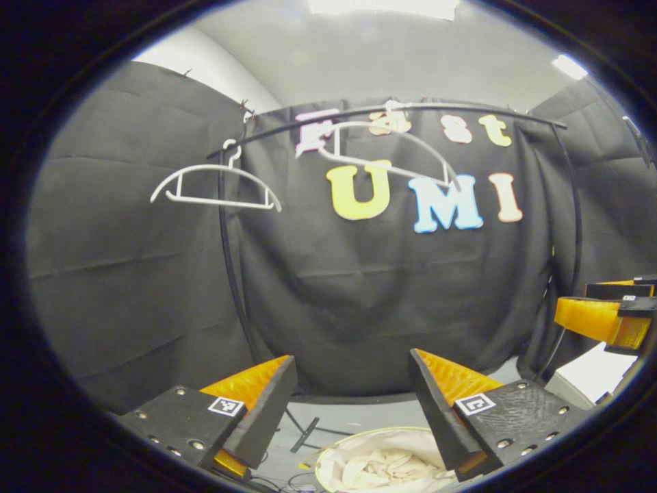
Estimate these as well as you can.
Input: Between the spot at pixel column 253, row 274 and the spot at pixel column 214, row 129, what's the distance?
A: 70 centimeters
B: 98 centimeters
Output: B: 98 centimeters
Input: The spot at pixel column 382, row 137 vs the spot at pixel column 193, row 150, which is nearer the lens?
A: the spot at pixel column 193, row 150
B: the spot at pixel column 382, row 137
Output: A: the spot at pixel column 193, row 150
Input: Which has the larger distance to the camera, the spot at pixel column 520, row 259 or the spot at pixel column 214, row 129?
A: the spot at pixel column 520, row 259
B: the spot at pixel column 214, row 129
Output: B: the spot at pixel column 214, row 129
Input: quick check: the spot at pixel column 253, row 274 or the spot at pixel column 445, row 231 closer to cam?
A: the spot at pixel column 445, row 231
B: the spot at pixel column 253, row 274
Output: A: the spot at pixel column 445, row 231
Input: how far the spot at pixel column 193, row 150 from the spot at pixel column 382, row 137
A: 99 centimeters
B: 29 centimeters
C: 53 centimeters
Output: A: 99 centimeters
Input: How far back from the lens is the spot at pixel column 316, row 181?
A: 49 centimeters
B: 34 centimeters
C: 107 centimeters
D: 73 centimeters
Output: C: 107 centimeters
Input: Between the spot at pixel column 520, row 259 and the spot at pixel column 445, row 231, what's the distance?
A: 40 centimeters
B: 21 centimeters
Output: A: 40 centimeters
